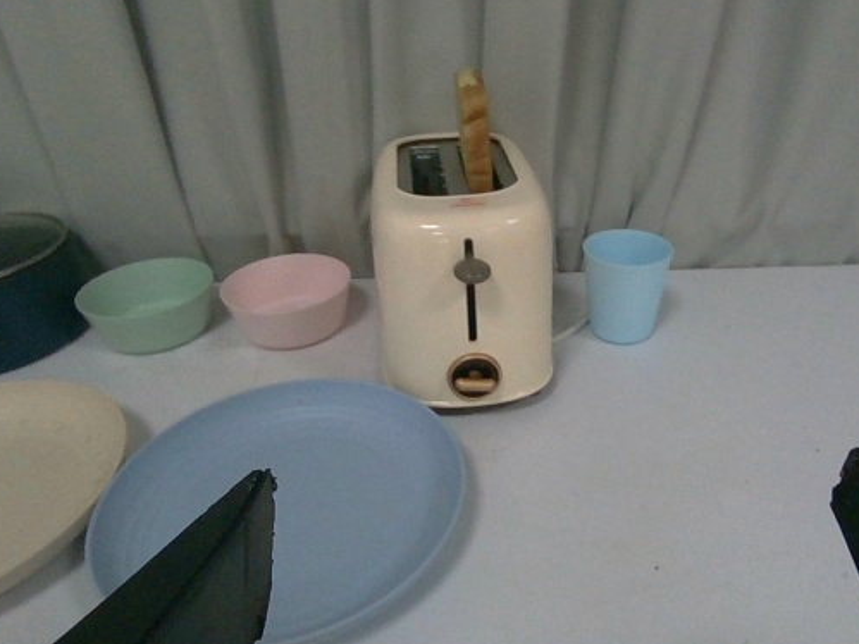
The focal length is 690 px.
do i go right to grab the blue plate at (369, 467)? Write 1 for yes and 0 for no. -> 0
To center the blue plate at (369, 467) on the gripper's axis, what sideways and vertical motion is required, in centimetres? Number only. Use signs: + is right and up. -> [-8.0, -25.9]
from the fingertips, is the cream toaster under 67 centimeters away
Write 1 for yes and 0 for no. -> 1
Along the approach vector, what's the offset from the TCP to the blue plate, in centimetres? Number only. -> 28.7
